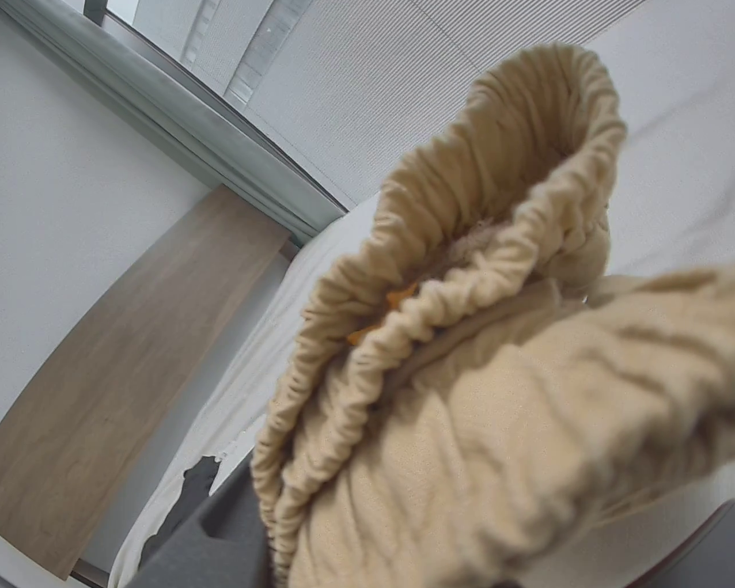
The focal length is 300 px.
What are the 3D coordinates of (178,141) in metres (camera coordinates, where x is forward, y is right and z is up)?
(0.987, -0.770, 0.633)

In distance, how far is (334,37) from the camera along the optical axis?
0.74 metres

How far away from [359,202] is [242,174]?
1.577 ft

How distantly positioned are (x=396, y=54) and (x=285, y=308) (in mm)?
838

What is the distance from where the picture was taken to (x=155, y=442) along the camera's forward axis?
703 mm

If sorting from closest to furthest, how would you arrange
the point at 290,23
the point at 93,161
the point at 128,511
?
the point at 128,511 < the point at 290,23 < the point at 93,161

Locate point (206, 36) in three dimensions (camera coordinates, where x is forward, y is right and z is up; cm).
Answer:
(78.7, -57.8, 98.0)

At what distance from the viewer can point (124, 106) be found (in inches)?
34.43

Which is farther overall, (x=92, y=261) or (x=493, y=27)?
(x=92, y=261)

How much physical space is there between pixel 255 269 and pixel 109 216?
0.61 metres

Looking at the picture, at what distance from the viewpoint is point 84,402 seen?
592mm

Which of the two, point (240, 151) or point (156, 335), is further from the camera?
point (240, 151)

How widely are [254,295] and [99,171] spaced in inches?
32.89

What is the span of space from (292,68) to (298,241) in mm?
711

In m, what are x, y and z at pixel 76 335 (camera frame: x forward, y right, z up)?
(0.631, -0.851, -0.142)

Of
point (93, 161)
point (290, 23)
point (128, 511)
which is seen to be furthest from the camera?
point (93, 161)

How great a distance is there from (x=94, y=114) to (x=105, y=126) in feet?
0.31

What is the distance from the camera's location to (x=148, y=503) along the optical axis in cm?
53.7

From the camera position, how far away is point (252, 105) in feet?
3.20

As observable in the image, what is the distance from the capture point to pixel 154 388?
74.1 cm

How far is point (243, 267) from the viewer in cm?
107.8

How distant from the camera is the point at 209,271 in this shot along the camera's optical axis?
3.237 ft
